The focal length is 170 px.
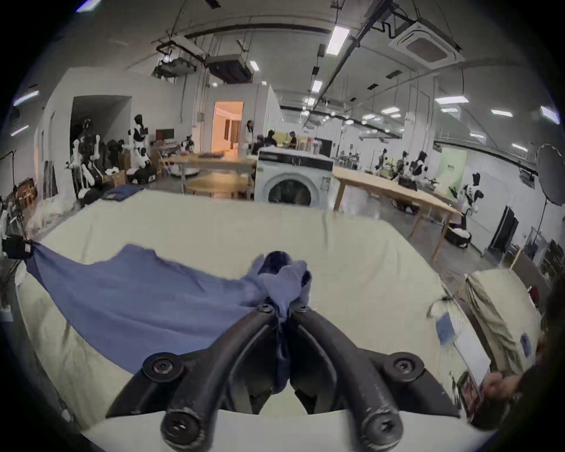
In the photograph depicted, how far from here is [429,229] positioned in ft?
8.75

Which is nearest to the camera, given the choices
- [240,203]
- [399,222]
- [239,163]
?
[240,203]

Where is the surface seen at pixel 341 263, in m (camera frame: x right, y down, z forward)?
(0.197, 0.123, 0.527)

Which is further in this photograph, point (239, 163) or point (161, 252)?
point (239, 163)

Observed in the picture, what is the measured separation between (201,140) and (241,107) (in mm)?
1935

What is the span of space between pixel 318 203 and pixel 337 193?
0.19 meters

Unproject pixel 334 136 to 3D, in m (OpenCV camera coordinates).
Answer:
(2.336, -4.045, 6.596)

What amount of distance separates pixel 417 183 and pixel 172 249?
4.54m

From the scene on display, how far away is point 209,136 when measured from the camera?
5.36 metres

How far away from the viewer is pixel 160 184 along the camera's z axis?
2.85 m

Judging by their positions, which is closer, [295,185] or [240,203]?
[240,203]

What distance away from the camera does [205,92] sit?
4414 mm

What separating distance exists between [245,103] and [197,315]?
6557 millimetres

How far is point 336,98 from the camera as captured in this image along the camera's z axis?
6.16m

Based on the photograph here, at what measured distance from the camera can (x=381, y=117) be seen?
18.997ft

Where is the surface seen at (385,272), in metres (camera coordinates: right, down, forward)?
(0.358, 0.163, 0.500)

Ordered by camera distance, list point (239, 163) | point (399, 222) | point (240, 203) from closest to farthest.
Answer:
point (240, 203)
point (239, 163)
point (399, 222)

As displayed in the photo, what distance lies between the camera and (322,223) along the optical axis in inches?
30.68

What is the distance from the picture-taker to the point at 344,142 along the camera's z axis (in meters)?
6.63

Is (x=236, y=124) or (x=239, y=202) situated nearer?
(x=239, y=202)

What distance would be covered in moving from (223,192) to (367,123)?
7.90 m

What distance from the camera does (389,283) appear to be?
0.45 metres

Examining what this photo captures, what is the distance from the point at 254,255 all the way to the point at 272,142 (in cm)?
473.4
